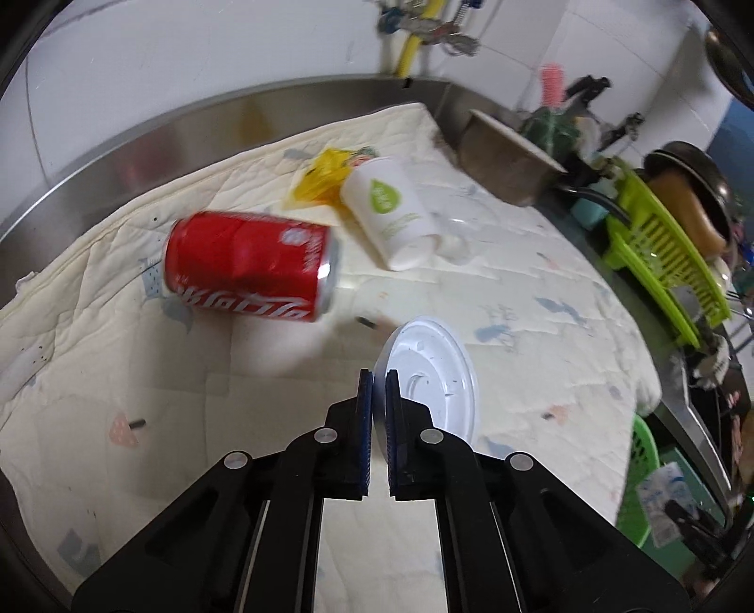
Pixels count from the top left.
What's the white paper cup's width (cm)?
The physical width of the white paper cup comes out to 5.3cm.
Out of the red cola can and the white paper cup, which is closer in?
Of the red cola can and the white paper cup, nearest the camera position is the red cola can.
